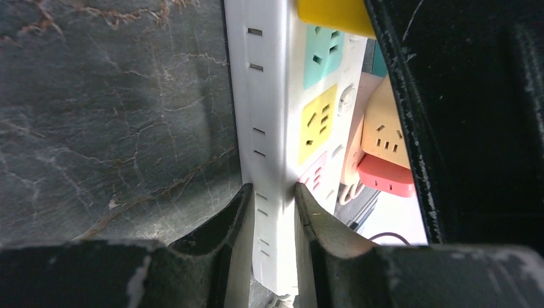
Query: Would it be wrong to say the socket near [382, 140] is in the right half of the picture?
A. yes B. no
Result: B
Query: To keep clear of the socket near [382, 140], should the operator jog the gripper to the left or right, as seen in the camera image?
A. right B. left
Result: B
Query: Which fits the blank to make this true, closer to or farther from: 'the socket near [382, 140] is ___ the camera than the white power strip near [267, 31]'?
A. closer to B. farther from
Result: B
